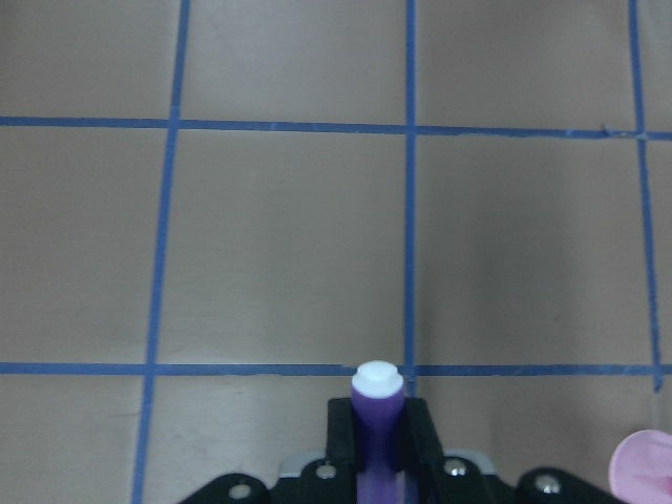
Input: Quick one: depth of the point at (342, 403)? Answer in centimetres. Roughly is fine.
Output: roughly 15 centimetres
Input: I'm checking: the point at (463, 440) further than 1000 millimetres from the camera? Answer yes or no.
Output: no
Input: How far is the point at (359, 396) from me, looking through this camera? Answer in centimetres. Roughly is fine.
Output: roughly 14 centimetres
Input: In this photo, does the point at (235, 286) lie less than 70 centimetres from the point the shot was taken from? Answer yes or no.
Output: yes
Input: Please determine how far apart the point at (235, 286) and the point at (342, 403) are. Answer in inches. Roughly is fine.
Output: roughly 13 inches
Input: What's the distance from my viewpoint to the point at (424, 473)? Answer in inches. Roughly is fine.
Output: roughly 4 inches
